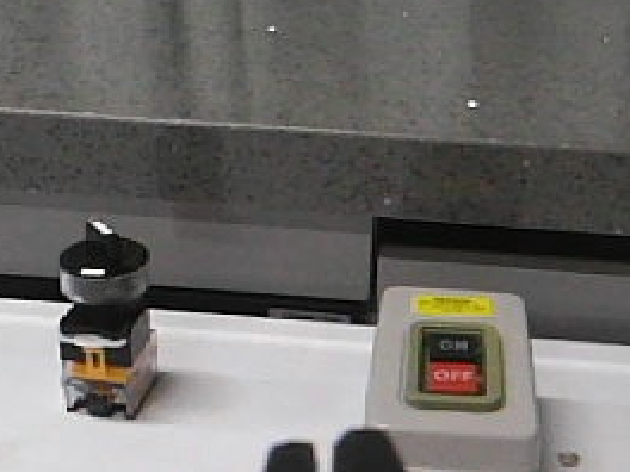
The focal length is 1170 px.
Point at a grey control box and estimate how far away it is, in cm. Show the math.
Pixel: (452, 365)
Endpoints: (366, 419), (538, 419)
Size in the image = 538 - 366 = 172 px
Real size ≈ 5.6 cm
Distance = focal length · real size / size in the image = 1170 · 5.6 / 172 = 38.1 cm
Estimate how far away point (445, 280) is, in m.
0.529
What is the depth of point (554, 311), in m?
0.527
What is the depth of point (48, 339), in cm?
52.1
